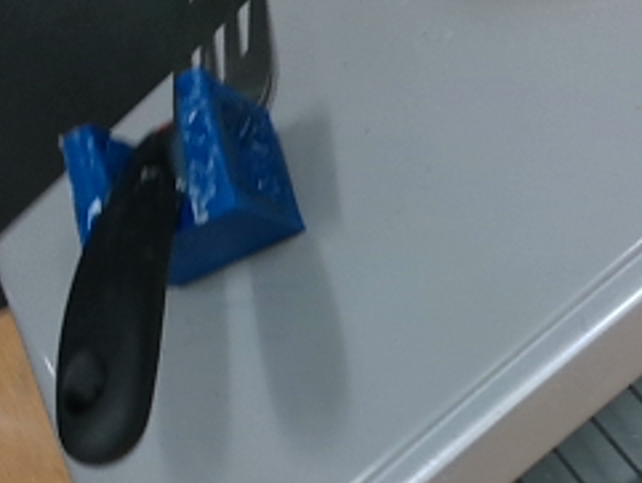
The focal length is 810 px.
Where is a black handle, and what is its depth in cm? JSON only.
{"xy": [115, 308], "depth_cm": 18.1}
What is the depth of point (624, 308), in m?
0.194
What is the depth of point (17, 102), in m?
0.516
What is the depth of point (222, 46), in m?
0.295
